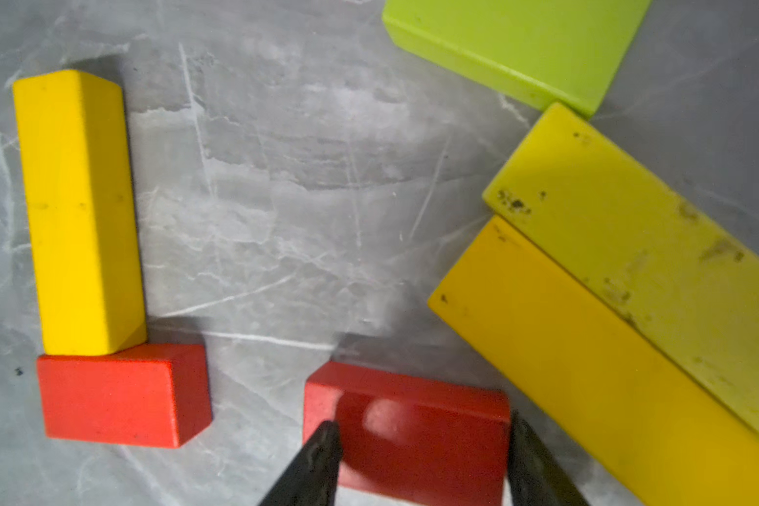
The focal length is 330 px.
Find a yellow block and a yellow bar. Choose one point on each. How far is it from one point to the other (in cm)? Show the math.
Yellow block: at (700, 468), depth ≈ 7.9 cm
Yellow bar: at (756, 340), depth ≈ 7.6 cm
Offset in the image plane ≈ 3.1 cm
Depth offset = 7.9 - 7.6 = 0.3 cm
Distance = √(offset in the image plane² + depth offset²) = √(3.1² + 0.3²) = 3.1 cm
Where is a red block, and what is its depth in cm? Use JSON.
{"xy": [423, 431], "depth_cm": 9.0}
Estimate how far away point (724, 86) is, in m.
0.085
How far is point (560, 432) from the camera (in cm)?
9.9
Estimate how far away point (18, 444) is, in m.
0.145
